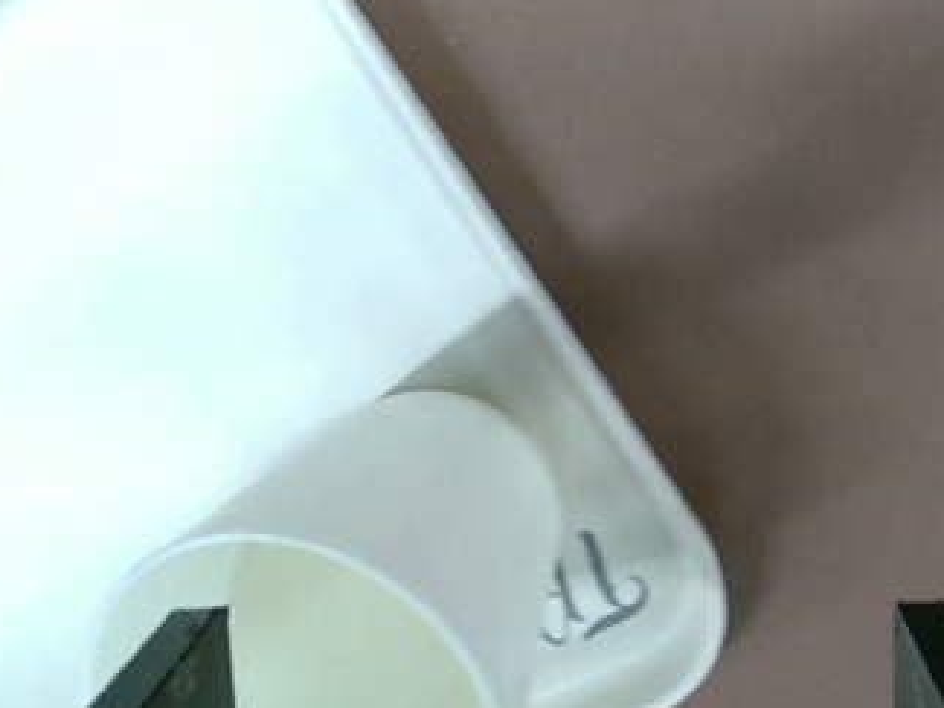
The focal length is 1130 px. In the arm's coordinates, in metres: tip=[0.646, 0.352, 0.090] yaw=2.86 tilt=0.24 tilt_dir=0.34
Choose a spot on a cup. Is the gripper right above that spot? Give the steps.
Cup: at (381, 564)
Going straight down, the gripper lands at: (664, 377)
Gap right in the picture ~ -0.032 m
Gap up in the picture ~ 0.001 m
Picture right, in the arm's axes = (cos(yaw), sin(yaw)) = (cos(2.86), sin(2.86)) = (-0.961, 0.278)
Picture up, in the arm's axes = (-sin(yaw), cos(yaw)) = (-0.278, -0.961)
Move = gap right * picture right + gap up * picture up = -0.032 * (-0.961, 0.278) + 0.001 * (-0.278, -0.961) = (0.030, -0.010) m
Goal = tip + move = (0.646, 0.352) + (0.030, -0.010) = (0.676, 0.342) m
Distance to move = sqrt(0.030**2 + (-0.010)**2) = 0.032 m
Lined up (within 0.02 m)? 0.032 >= 0.02, so no
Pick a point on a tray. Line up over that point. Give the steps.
Tray: at (137, 216)
Going straight down, the gripper lands at: (664, 377)
Gap right in the picture ~ -0.121 m
Gap up in the picture ~ 0.035 m
Picture right, in the arm's axes = (cos(yaw), sin(yaw)) = (cos(2.86), sin(2.86)) = (-0.961, 0.278)
Picture up, in the arm's axes = (-sin(yaw), cos(yaw)) = (-0.278, -0.961)
Move = gap right * picture right + gap up * picture up = -0.121 * (-0.961, 0.278) + 0.035 * (-0.278, -0.961) = (0.107, -0.067) m
Goal = tip + move = (0.646, 0.352) + (0.107, -0.067) = (0.753, 0.285) m
Distance to move = sqrt(0.107**2 + (-0.067)**2) = 0.126 m
Already lined up (within 0.02 m)? 0.126 >= 0.02, so no
